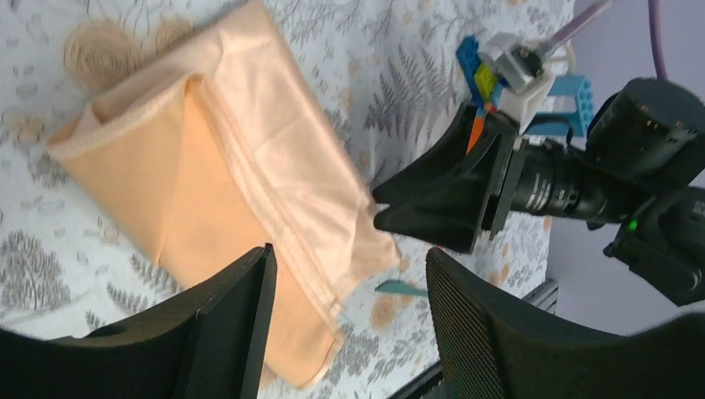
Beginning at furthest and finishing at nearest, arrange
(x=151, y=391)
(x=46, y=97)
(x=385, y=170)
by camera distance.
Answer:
(x=385, y=170), (x=46, y=97), (x=151, y=391)

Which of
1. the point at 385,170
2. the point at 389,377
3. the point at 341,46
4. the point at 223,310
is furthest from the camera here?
the point at 389,377

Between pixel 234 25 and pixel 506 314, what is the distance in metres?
0.24

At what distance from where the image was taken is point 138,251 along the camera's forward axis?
0.795ft

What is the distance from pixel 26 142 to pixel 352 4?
24.7 centimetres

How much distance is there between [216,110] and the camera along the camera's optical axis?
9.69 inches

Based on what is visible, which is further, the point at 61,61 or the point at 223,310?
the point at 61,61

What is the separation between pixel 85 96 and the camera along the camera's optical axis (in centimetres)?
21.2

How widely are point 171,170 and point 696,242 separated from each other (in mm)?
350

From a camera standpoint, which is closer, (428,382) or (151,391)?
(151,391)

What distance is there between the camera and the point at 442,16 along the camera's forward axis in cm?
42.8

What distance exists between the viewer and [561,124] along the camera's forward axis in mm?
461

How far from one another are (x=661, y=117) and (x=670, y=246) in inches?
3.92

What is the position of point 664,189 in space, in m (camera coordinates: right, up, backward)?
(0.223, 0.007, -0.292)

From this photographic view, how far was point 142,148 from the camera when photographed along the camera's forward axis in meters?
0.20

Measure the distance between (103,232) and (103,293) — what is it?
0.04 meters

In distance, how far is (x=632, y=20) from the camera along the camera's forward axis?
2.262 ft

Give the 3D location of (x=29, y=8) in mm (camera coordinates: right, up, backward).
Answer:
(-151, 89, -191)

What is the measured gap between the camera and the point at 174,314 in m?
0.08

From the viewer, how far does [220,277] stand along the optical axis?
0.360ft

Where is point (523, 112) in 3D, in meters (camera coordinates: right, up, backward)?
(0.126, 0.064, -0.302)

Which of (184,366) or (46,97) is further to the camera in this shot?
(46,97)

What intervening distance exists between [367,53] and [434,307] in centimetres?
27.8
